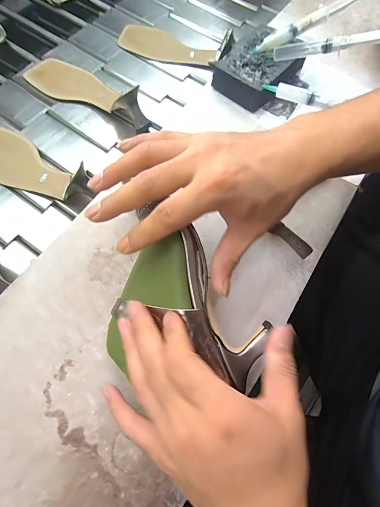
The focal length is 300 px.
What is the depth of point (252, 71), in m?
0.40
